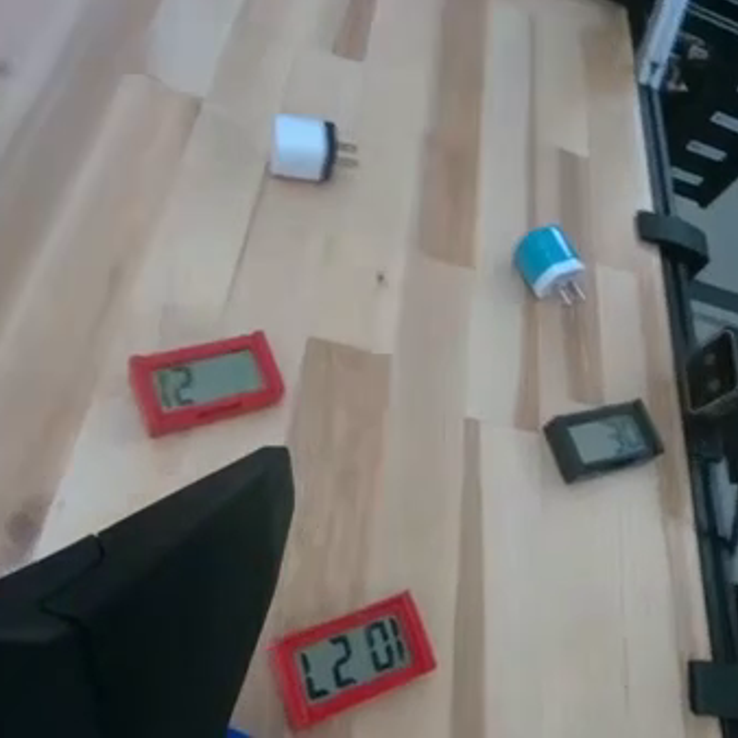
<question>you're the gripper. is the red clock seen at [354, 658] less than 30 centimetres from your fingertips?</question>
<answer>Yes.</answer>
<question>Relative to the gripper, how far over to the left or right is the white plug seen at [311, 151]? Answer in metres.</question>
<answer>Left by 0.099 metres.</answer>
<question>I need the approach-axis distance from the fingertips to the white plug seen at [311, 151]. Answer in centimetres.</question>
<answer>Around 32.5 centimetres.</answer>
